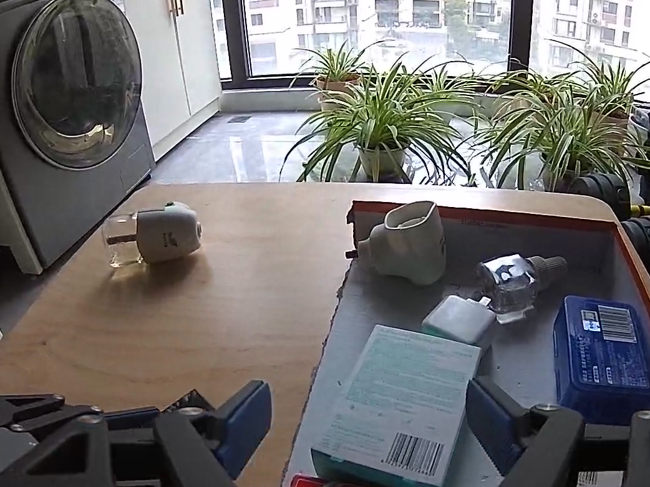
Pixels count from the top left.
What's the actual width across the teal box? approximately 0.067 m
The washing machine and the teal box: which is further from the camera? the washing machine
From the camera, how far is the small white charger? approximately 0.296 m
